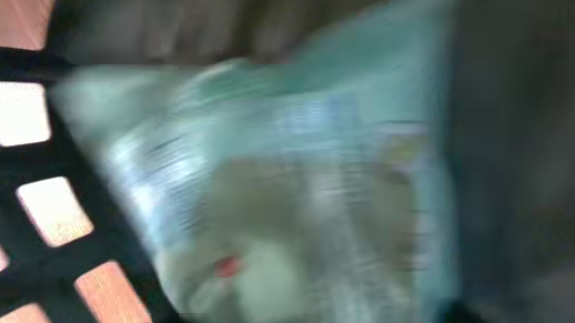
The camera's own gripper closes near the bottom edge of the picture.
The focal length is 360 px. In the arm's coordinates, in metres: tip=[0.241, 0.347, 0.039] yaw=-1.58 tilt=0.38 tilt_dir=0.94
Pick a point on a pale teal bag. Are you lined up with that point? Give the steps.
Pale teal bag: pixel (298, 215)
Going straight down, the gripper lands at: (319, 321)
Gap right in the image ≈ -0.008 m
Gap up in the image ≈ 0.027 m
Image right, in the arm's axes = (cos(yaw), sin(yaw)) = (cos(-1.58), sin(-1.58)) = (-0.009, -1.000)
Image up, in the arm's axes = (-sin(yaw), cos(yaw)) = (1.000, -0.009)
Move = gap right * image right + gap up * image up = -0.008 * (-0.009, -1.000) + 0.027 * (1.000, -0.009) = (0.027, 0.008) m
Target = tip + move = (0.241, 0.347) + (0.027, 0.008) = (0.268, 0.355) m
Length of the move = sqrt(0.027^2 + 0.008^2) = 0.028 m
Lined up (within 0.02 m)? 0.028 >= 0.02, so no
